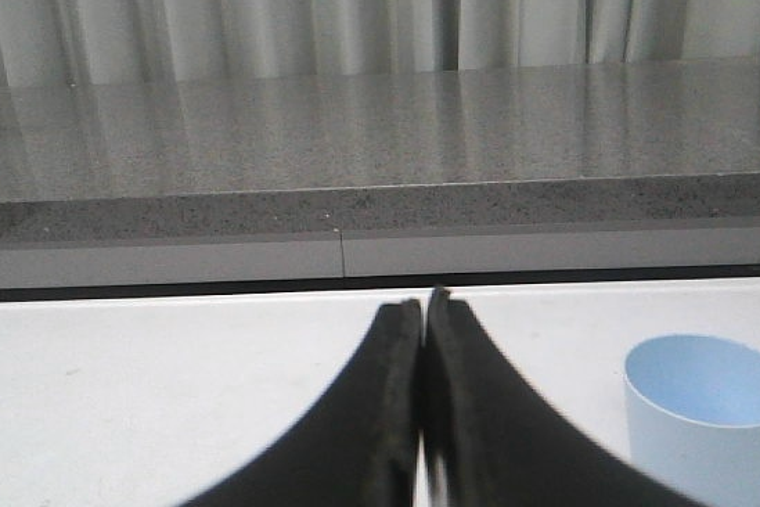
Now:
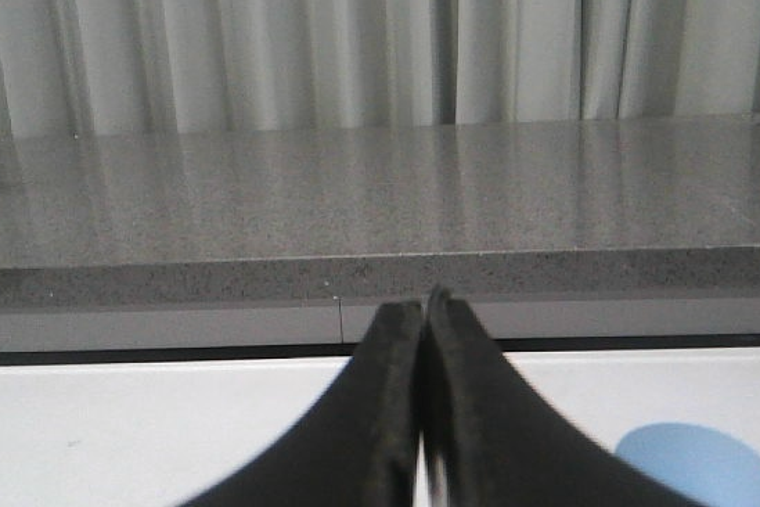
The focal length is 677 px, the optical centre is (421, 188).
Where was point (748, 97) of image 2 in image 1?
[758, 39]
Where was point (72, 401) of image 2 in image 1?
[71, 333]
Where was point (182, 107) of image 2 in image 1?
[178, 55]
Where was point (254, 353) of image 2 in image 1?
[255, 288]
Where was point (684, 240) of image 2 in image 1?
[694, 167]
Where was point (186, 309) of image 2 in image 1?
[185, 243]
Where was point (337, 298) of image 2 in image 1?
[337, 231]
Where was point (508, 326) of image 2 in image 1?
[514, 258]
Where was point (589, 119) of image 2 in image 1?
[595, 64]
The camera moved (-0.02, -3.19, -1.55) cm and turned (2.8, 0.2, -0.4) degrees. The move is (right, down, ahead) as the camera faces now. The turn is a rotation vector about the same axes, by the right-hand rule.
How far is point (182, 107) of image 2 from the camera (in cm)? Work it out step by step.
Same point in image 1: (178, 55)
Lens distortion: small
Without the rotation = (178, 55) rotated by (-2.8, -0.2, 0.4) degrees = (178, 87)
Parallax in y = 87 - 107 = -20 px
Pixels from centre = 87 - 188 = -101 px
Depth = (focal length × move down - pixels from centre × move ahead) / parallax = (677 × (-3.19) - (-101) × (-1.55)) / (-20) = (-2159.63 - 156.55) / (-20) = -2316.18 / (-20) = 115.8 cm
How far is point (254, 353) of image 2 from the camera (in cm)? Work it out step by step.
Same point in image 1: (255, 288)
Lens distortion: small
Without the rotation = (255, 288) rotated by (-2.8, -0.2, 0.4) degrees = (250, 321)
Parallax in y = 321 - 353 = -32 px
Pixels from centre = 321 - 188 = 133 px
Depth = (focal length × move down - pixels from centre × move ahead) / parallax = (677 × (-3.19) - 133 × (-1.55)) / (-32) = (-2159.63 - (-206.15)) / (-32) = -1953.48 / (-32) = 61.0 cm
